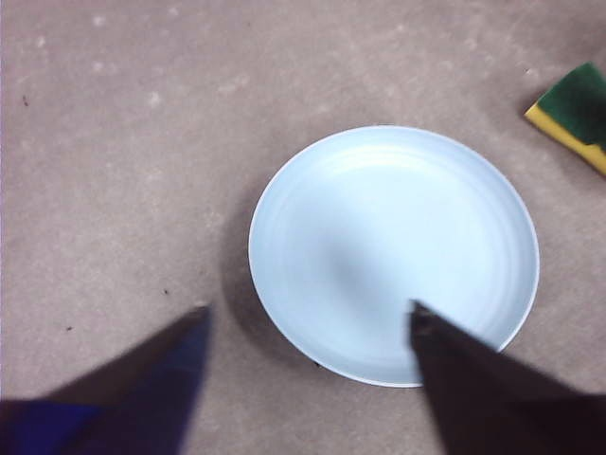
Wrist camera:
After exchanging the two side halves of this picture, would the left half contain the sponge? -> yes
For 'the gripper does not have the sponge on its ___ side' to be inaccurate in the camera view, which word goes in the blank, left or right? -> right
